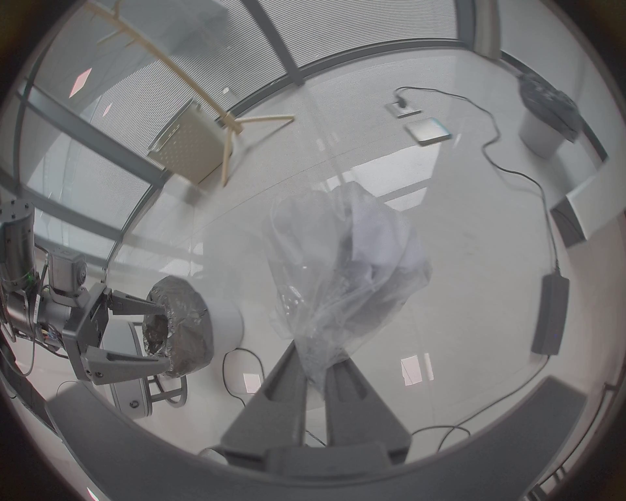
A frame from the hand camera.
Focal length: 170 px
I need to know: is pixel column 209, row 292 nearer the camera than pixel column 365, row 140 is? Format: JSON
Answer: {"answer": false}
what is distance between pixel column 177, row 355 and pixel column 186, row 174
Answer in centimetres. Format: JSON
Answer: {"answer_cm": 94.7}
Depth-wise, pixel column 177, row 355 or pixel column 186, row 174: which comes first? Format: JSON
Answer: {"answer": "pixel column 177, row 355"}
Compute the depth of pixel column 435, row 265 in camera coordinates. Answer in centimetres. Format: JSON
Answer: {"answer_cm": 34.8}
